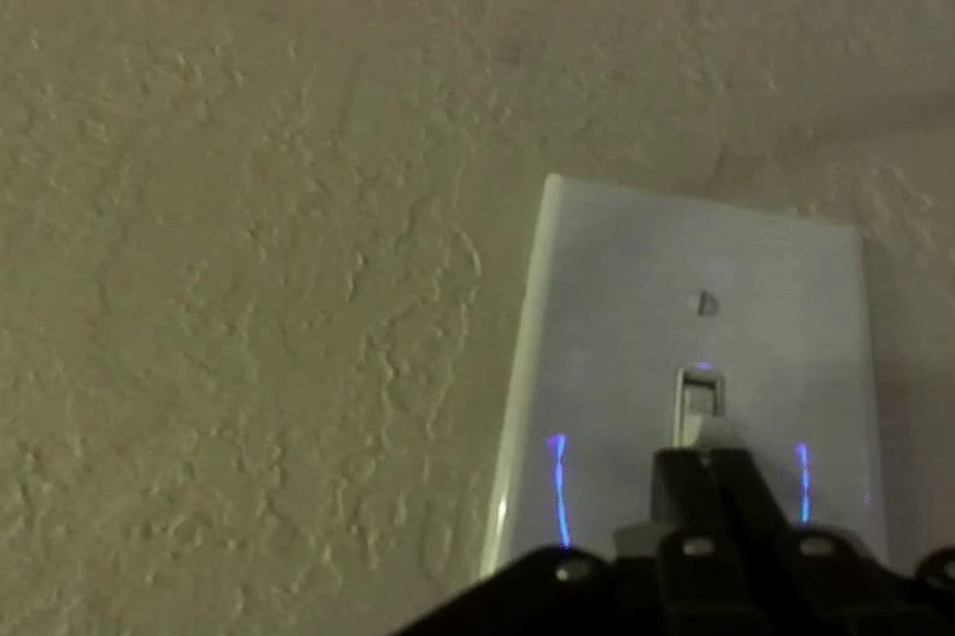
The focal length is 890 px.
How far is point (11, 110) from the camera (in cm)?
21.2
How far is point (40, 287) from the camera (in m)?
0.190
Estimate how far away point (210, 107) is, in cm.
21.9
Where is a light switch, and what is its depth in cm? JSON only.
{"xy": [702, 338], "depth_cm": 19.9}
